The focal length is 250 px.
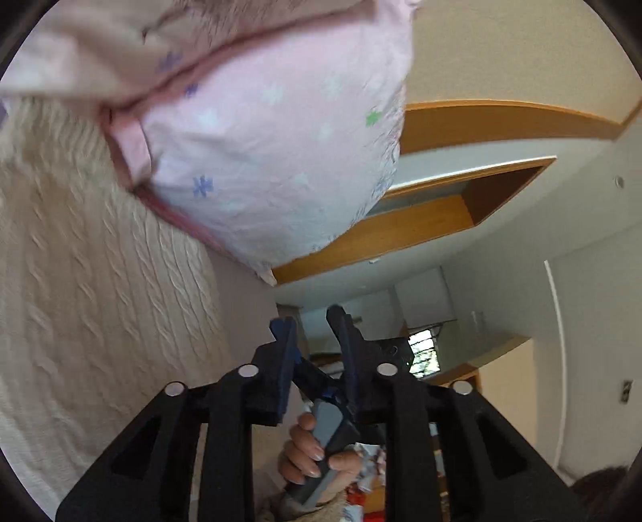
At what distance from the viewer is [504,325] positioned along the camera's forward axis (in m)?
2.372

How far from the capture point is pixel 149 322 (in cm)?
16.3

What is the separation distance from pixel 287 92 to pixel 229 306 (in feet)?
0.946

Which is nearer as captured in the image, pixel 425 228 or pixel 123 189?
pixel 123 189

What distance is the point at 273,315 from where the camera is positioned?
53.6cm

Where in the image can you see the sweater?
(100, 289)

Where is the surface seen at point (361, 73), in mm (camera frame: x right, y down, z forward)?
(45, -201, 208)

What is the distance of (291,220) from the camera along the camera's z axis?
0.331m

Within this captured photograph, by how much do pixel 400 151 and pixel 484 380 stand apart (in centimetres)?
242.5

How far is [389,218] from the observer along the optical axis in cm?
171.5

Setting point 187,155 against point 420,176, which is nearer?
point 187,155

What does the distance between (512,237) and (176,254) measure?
276.7cm

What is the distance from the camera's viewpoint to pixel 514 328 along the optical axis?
216.6 cm

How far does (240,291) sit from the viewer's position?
40.0 centimetres

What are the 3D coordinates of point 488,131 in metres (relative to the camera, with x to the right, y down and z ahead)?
(0.461, -0.355, 0.490)

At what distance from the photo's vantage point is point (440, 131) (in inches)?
19.08

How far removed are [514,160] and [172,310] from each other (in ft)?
3.539

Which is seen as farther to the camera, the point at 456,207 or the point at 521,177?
the point at 456,207
